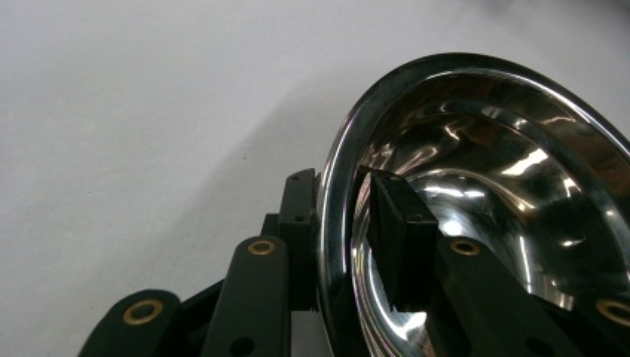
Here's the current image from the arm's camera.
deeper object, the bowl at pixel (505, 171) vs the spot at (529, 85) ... the bowl at pixel (505, 171)
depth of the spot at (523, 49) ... 20 centimeters
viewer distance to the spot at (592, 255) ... 11 centimeters
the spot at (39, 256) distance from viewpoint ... 9 centimeters
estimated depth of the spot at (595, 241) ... 11 centimeters
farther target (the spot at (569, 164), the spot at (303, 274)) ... the spot at (569, 164)
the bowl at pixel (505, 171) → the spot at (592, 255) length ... 4 centimeters
